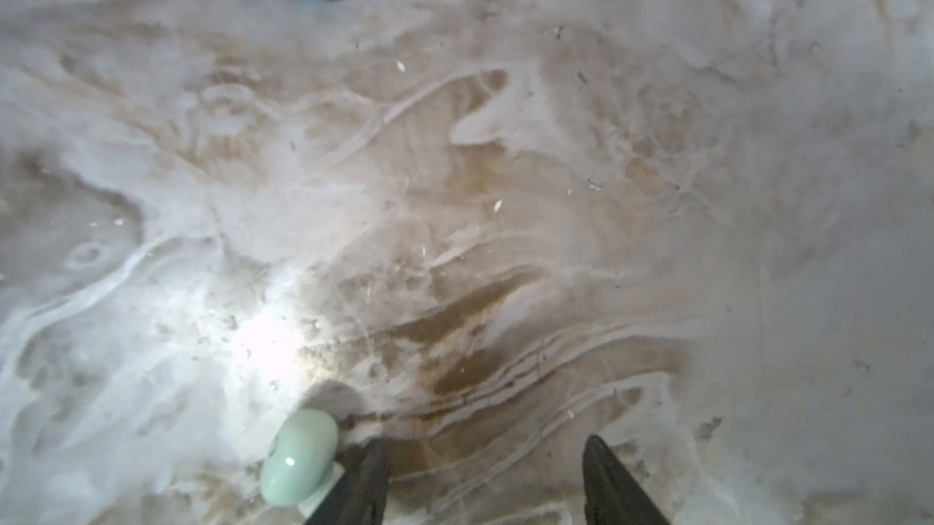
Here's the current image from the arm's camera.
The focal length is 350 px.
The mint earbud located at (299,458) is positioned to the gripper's left.
